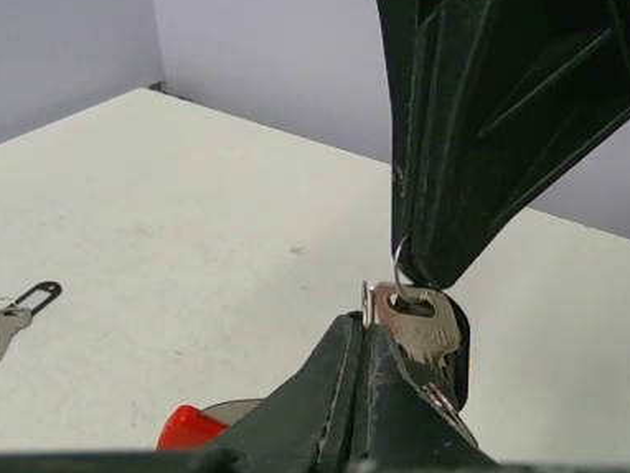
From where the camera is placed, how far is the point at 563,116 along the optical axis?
172 millimetres

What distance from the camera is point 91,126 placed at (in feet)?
2.530

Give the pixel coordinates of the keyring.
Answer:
[419, 323]

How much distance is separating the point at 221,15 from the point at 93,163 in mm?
248

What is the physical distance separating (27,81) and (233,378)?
485mm

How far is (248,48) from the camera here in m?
0.806

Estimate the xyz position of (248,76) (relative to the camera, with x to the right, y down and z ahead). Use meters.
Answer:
(-0.081, -0.198, 0.828)

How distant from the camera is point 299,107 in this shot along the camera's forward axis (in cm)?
80.6

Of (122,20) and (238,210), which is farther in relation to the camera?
(122,20)

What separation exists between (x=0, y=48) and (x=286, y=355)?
1.601ft

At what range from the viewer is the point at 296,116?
813mm

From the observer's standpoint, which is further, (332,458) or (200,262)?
(200,262)

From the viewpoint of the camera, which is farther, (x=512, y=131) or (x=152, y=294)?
(x=152, y=294)

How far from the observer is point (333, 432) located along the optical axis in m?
0.083

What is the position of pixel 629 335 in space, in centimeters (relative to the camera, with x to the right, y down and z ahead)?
(23.8, 7.5, 46.6)

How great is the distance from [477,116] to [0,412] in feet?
1.269

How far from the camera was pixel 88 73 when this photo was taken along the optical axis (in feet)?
2.677

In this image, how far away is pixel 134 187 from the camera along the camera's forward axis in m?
0.658
